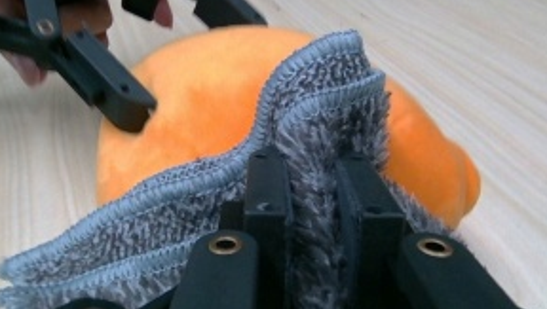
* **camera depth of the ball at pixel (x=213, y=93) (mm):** 146
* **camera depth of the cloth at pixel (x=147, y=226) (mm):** 95
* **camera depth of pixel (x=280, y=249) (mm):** 73
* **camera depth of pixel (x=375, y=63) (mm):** 306
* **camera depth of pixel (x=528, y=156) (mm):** 231
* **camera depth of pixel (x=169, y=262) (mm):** 91
